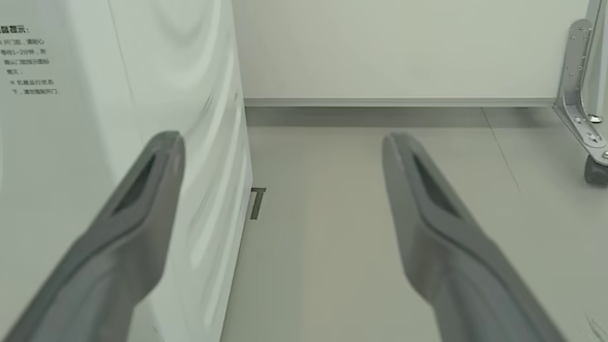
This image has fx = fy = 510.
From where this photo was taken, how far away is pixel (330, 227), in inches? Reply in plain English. The camera sees pixel (330, 227) at a depth of 33.1 in.
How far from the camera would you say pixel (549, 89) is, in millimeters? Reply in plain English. Pixel (549, 89) lies at roughly 982 mm from the camera.
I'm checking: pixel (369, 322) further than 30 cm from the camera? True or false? true
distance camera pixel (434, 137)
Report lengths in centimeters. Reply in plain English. Pixel (434, 137) is at a depth of 104.2 cm.
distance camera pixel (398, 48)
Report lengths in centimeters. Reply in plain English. The camera is separated from pixel (398, 48) by 94.2 cm.
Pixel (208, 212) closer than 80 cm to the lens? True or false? true
